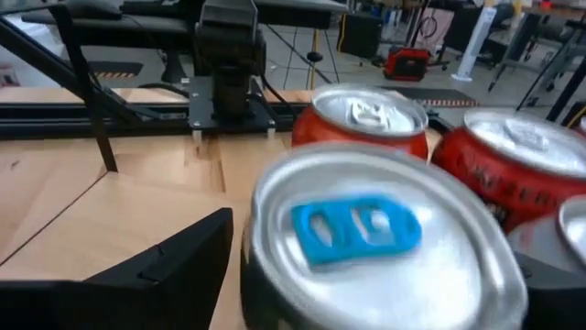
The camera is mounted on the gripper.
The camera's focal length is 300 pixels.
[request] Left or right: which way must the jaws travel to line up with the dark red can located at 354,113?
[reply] Right.
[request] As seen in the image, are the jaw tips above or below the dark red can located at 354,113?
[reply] Below.
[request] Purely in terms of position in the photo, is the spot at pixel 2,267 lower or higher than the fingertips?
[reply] Lower.
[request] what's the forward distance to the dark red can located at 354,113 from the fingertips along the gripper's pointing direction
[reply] Roughly 43 millimetres.
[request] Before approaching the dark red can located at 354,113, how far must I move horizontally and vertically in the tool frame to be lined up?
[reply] Right 19 millimetres, then up 30 millimetres.
